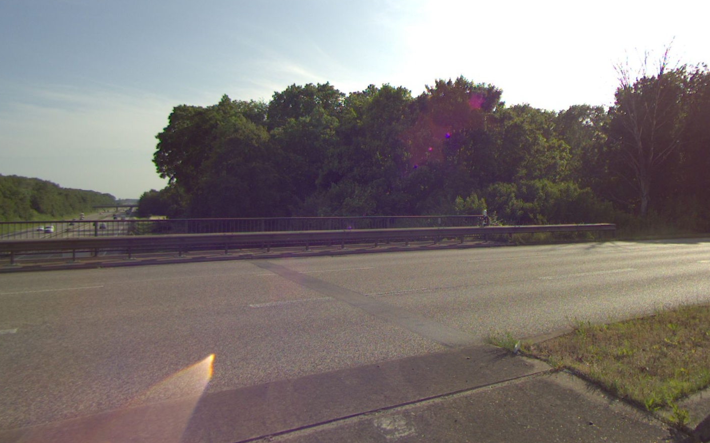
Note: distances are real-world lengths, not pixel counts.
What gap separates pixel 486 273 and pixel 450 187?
57.4ft

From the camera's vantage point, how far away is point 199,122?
251 feet

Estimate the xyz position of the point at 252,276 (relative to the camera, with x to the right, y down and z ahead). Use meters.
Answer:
(-2.04, 1.04, 10.01)

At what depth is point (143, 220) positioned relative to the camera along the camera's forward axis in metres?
15.1

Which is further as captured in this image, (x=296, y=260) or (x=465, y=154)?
(x=465, y=154)

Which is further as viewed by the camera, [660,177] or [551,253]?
[660,177]

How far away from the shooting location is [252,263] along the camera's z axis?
12.7 meters

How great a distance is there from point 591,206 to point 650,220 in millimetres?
5825

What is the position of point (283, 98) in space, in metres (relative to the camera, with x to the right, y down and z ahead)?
(-10.51, -17.45, 71.98)

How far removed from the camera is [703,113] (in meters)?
34.2

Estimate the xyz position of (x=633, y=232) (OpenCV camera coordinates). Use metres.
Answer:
(14.08, 0.54, 24.21)

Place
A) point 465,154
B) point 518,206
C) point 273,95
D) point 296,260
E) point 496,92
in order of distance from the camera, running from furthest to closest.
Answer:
point 273,95, point 496,92, point 465,154, point 518,206, point 296,260

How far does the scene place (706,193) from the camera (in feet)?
120

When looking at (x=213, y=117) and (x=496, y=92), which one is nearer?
(x=496, y=92)

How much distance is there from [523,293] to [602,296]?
1.19 m

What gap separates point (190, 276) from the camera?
33.4 feet

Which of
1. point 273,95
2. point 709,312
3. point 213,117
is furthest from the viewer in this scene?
point 213,117

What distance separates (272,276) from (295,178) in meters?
61.0

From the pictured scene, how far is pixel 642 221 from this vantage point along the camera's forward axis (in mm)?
29195

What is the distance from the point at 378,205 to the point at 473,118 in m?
10.7

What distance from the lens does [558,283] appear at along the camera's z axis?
8.56 meters

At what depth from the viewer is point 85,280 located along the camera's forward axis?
9.77 meters

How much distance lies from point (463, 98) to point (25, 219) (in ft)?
77.7
